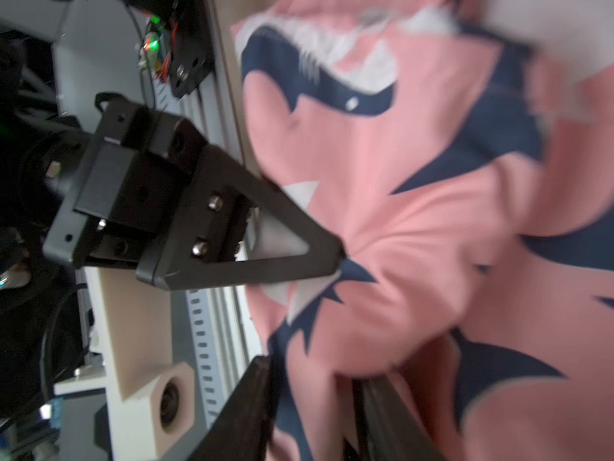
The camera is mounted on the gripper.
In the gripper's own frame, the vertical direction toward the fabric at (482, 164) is up.
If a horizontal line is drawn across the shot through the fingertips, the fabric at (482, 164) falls above it.
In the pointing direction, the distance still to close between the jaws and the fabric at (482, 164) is 12 mm.
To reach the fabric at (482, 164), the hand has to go right.
